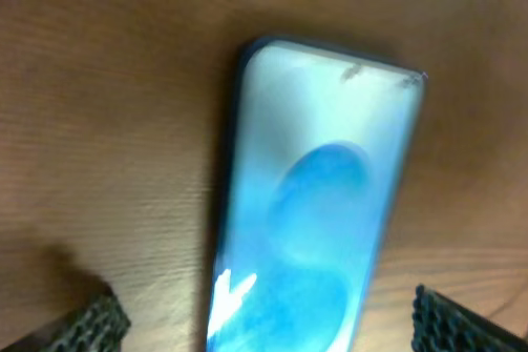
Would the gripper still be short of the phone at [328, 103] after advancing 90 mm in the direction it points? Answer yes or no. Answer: No.
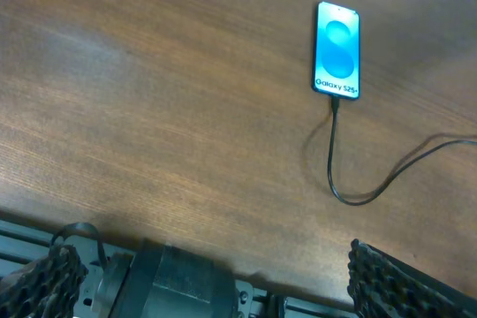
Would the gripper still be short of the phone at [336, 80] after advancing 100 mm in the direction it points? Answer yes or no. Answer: Yes.
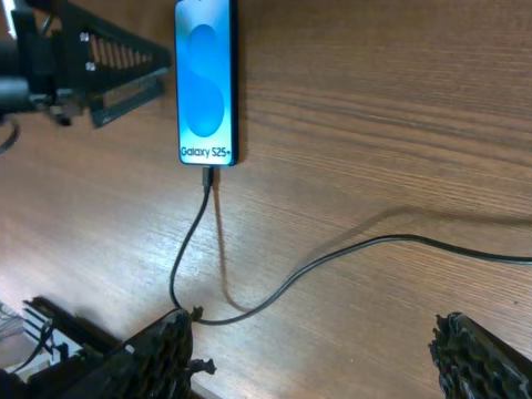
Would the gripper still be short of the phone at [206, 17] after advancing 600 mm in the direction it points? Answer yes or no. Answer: No.
